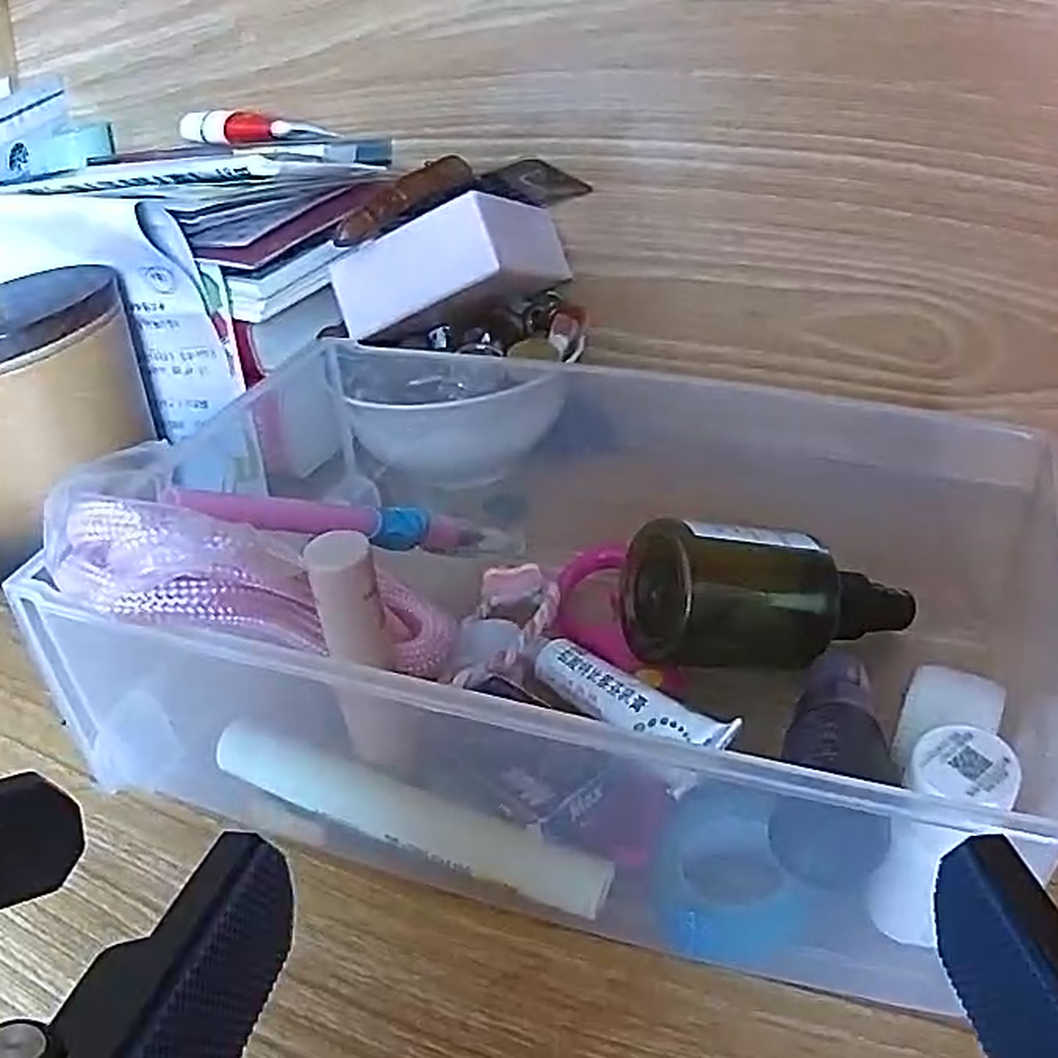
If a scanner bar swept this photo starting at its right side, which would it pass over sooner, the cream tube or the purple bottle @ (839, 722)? the purple bottle
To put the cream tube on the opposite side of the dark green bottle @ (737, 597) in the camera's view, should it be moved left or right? right
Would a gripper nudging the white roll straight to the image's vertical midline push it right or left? left
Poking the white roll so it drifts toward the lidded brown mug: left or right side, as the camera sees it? right
